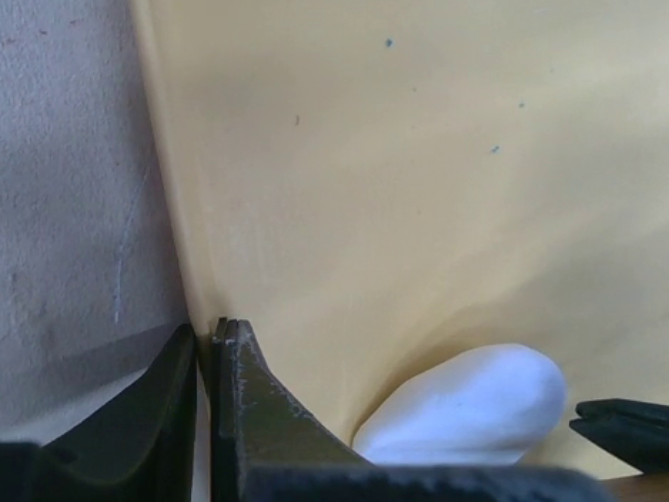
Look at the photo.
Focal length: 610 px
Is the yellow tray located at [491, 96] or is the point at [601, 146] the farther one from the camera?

The point at [601, 146].

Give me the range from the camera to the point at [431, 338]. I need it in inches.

Approx. 7.7 inches.

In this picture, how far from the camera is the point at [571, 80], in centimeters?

Approx. 19.0 centimeters.

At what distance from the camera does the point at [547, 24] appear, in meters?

Approx. 0.176 meters.

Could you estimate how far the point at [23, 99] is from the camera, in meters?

Approx. 0.110 meters.

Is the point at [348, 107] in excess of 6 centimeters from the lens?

Yep.

